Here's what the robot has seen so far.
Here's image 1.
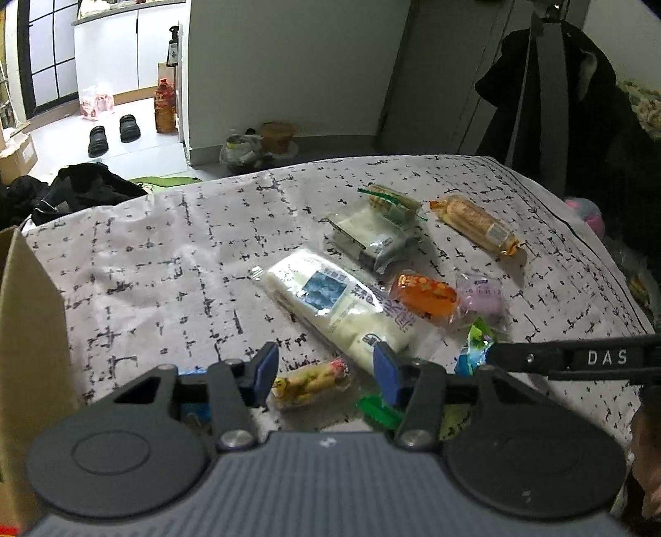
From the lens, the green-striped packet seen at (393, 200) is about 26.2 cm away.
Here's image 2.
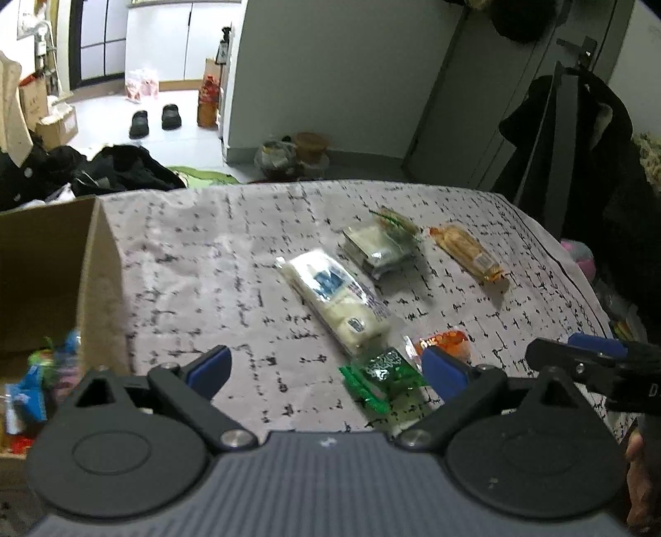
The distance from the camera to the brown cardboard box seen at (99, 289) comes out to 16.7 cm.
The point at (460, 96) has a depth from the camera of 111.4 cm.
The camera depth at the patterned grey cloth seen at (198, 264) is 29.3 cm.
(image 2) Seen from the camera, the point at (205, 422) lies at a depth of 6.4 cm.
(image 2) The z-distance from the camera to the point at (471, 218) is 45.3 cm.
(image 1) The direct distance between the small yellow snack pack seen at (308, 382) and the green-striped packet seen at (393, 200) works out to 17.1 cm.
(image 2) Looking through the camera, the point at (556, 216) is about 43.4 cm away.
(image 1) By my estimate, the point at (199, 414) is 15.2 cm from the camera.
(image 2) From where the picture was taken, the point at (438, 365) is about 11.7 cm away.
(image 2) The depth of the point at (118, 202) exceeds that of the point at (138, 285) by 5.9 cm.
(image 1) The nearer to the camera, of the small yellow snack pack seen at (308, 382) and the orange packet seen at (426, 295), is the small yellow snack pack.
